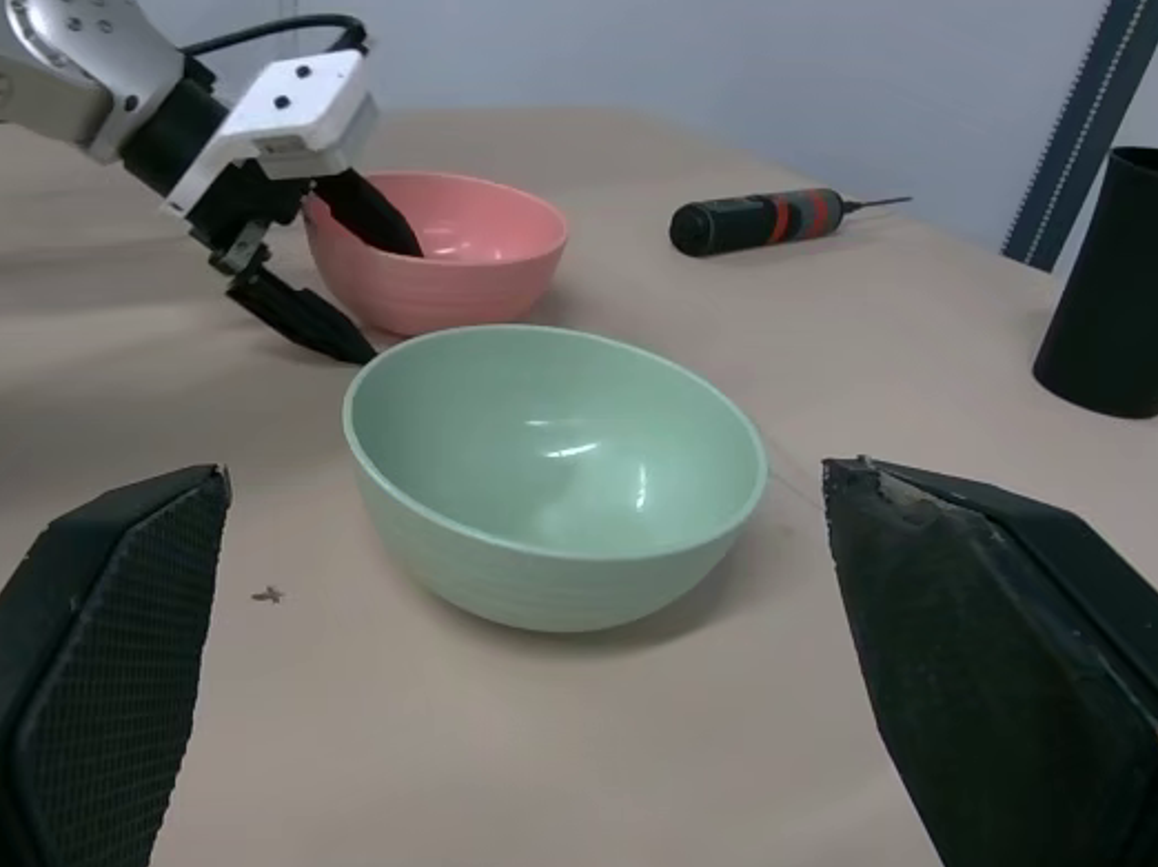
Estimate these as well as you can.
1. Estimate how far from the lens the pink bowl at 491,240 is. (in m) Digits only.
0.483
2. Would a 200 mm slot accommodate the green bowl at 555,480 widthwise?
yes
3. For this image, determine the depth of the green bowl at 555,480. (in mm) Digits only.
324
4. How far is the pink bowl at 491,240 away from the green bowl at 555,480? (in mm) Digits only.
197
